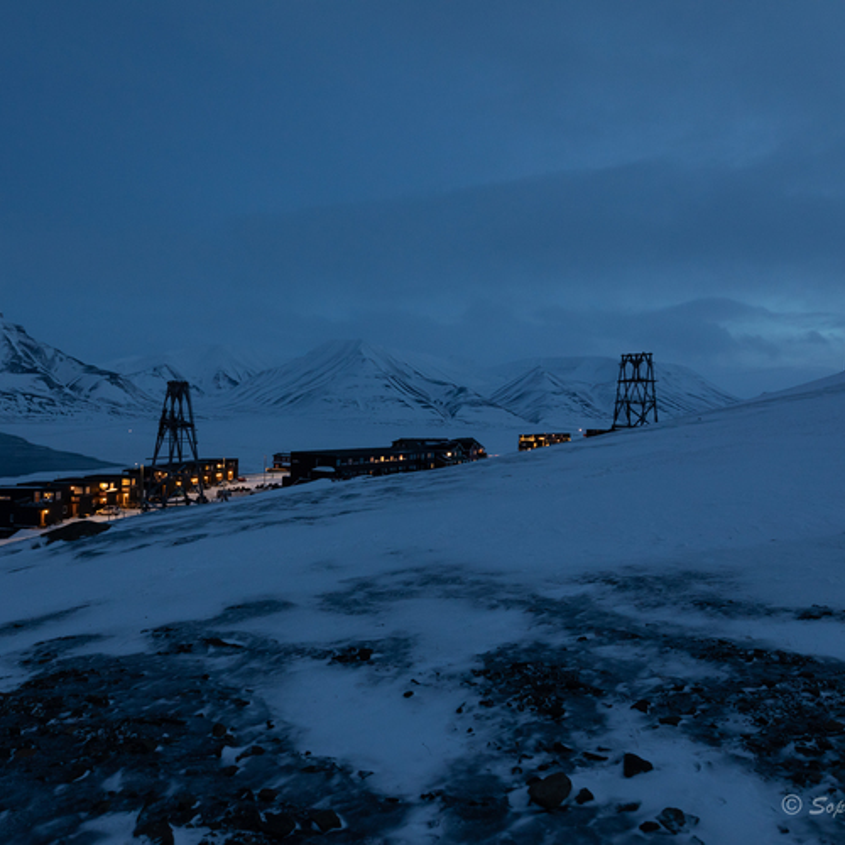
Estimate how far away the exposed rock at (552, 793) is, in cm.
372.3
